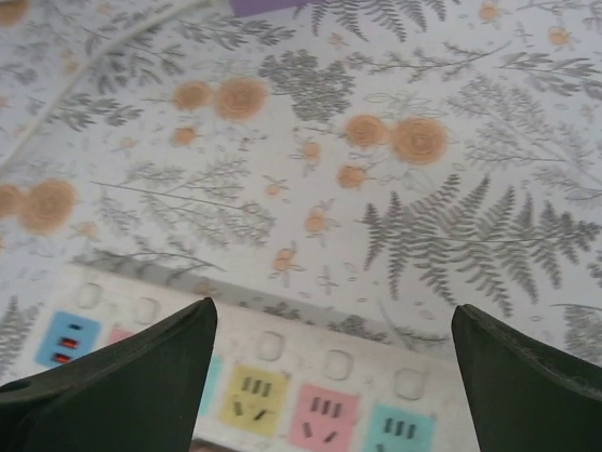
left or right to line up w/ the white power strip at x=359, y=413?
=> Right, as far as I can tell.
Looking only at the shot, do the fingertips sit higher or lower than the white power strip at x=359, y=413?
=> The fingertips are higher in the shot.
